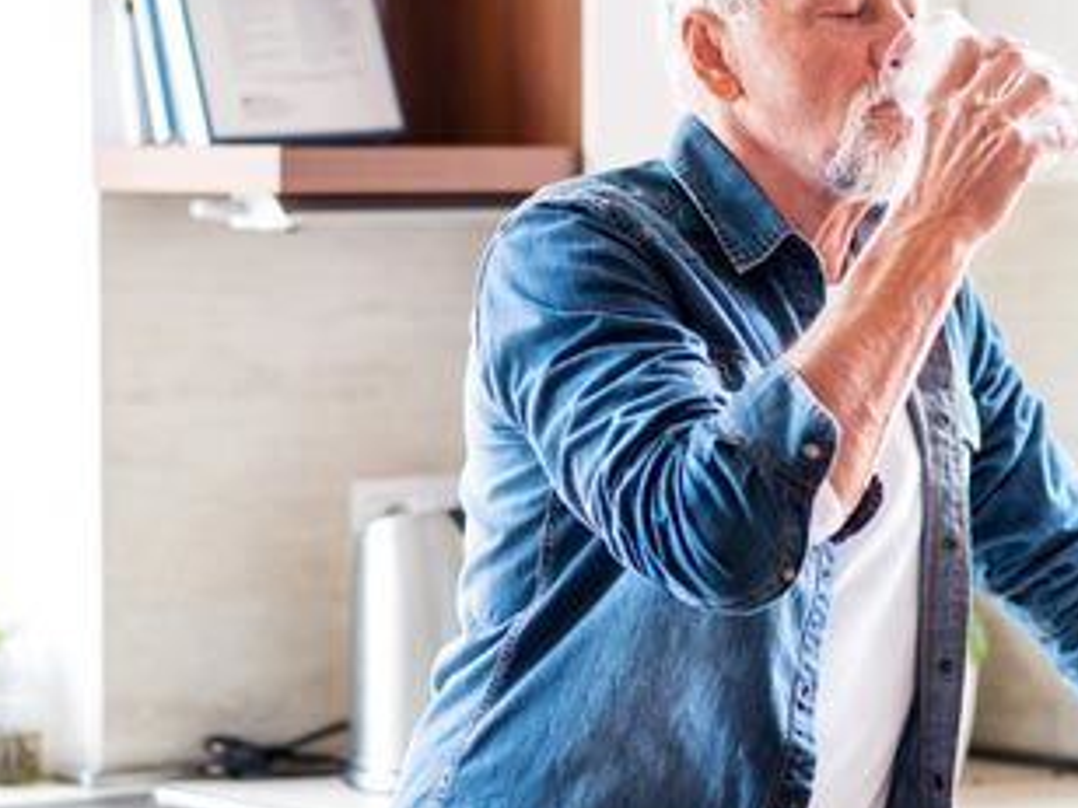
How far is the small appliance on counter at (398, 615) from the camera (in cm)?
289.3
